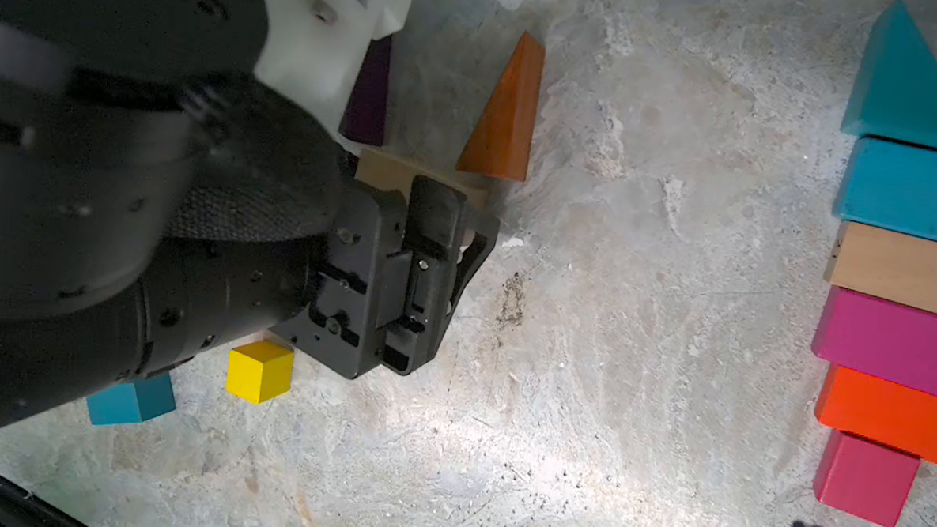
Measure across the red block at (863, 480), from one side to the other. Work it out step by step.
Real size ≈ 2.9 cm
Edge pixels: (851, 513), (877, 444)
Size in the image = √((877 − 851)² + (513 − 444)²) = 74 px
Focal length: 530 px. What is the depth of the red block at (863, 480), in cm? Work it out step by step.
Depth = focal length × real size / size in the image = 530 × 2.9 / 74 = 20.8 cm
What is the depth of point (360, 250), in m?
0.191
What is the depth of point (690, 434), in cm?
25.0
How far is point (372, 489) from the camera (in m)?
0.307
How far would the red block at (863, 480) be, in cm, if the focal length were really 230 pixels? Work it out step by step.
Depth = focal length × real size / size in the image = 230 × 2.9 / 74 = 9.0 cm
